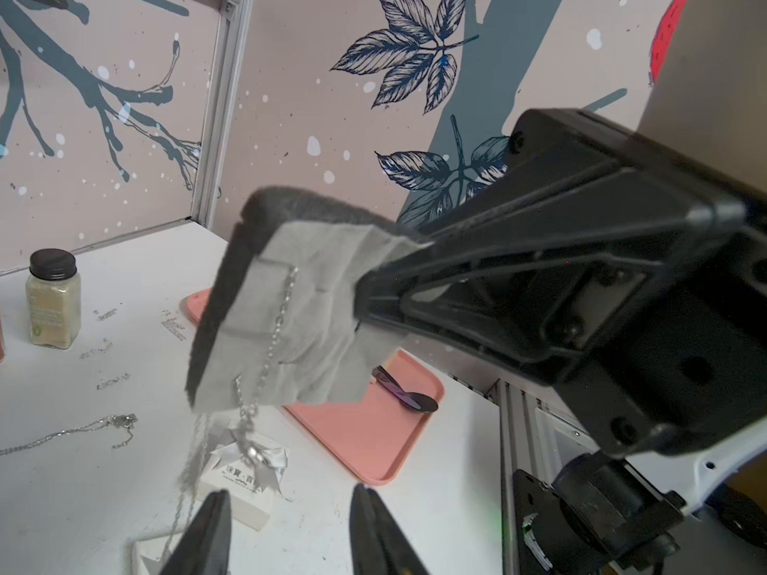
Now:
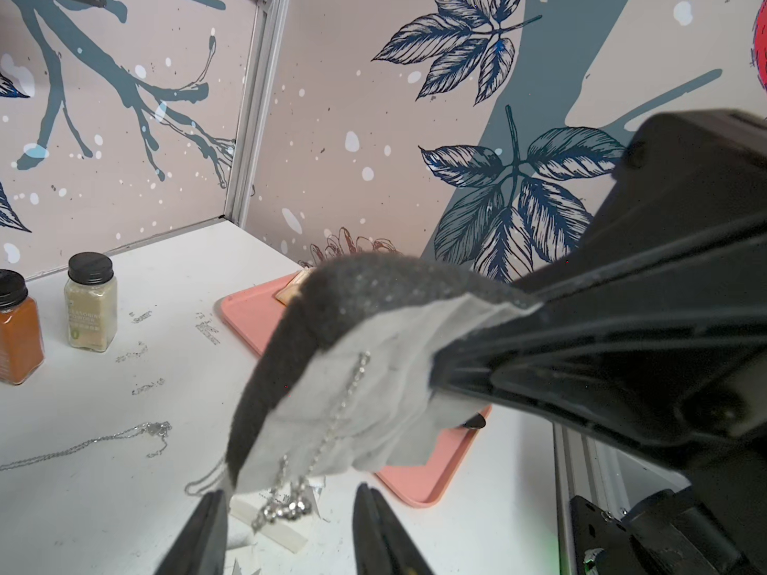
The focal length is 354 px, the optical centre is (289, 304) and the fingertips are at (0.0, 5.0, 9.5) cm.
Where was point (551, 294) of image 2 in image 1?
[441, 235]
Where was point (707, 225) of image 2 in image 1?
[547, 183]
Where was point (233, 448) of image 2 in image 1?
[192, 374]
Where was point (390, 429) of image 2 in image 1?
[325, 355]
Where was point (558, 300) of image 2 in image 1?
[445, 239]
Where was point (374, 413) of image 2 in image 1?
[309, 334]
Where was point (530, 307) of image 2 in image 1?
[424, 243]
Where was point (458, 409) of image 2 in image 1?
[381, 341]
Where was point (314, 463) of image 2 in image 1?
[262, 384]
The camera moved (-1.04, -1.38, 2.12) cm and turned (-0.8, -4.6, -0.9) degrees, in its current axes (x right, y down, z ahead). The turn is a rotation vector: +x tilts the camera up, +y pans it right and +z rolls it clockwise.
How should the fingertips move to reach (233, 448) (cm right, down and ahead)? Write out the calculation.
Same point in image 1: (192, 374)
Lens distortion: small
With the camera's turn undone = (192, 374) rotated by (0.8, 4.6, 0.9) degrees = (221, 366)
Shift in y = 366 - 448 = -82 px
Pixels from centre = 366 - 304 = 62 px
Depth = (focal length * move down - pixels from centre * move ahead) / shift = (354 * (-1.38) - 62 * 2.12) / (-82) = (-488.52 - 131.44) / (-82) = -619.96 / (-82) = 7.6 cm
Right of the camera ≈ -1.2 cm
Down from the camera ≈ 2.9 cm
From the fingertips = (right, down, depth) - fingertips = (-1.2, 2.9, 7.6) - (0.0, 5.0, 9.5) = (-1.2, -2.1, -1.9) cm
Would the fingertips close on that exact spot? no
